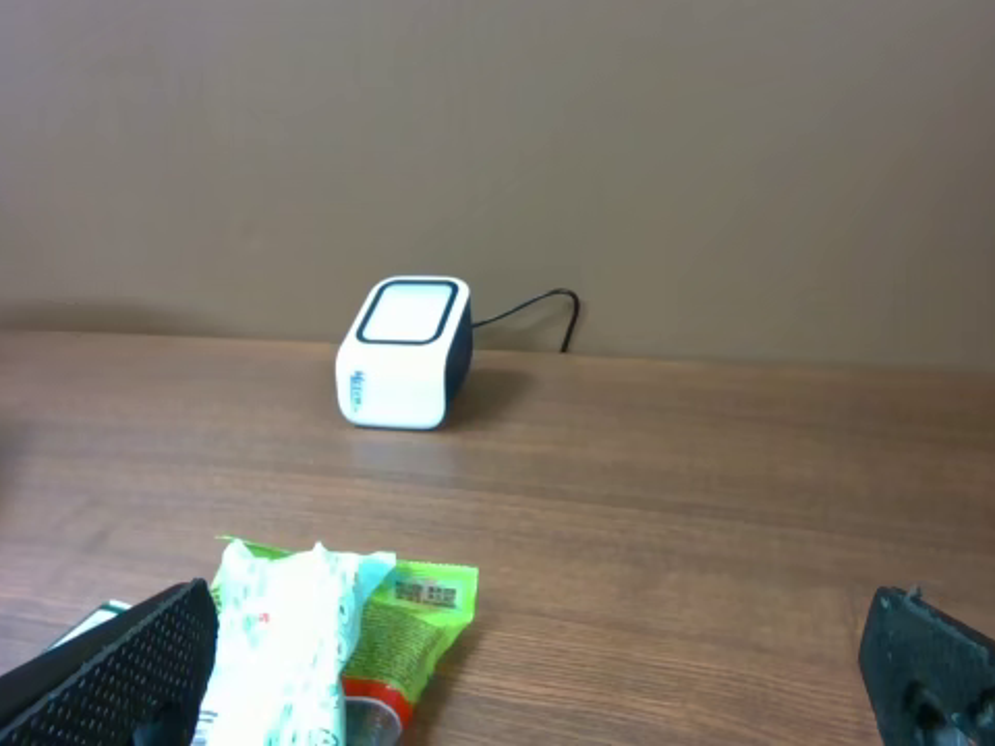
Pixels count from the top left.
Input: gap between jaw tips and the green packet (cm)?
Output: 24.6
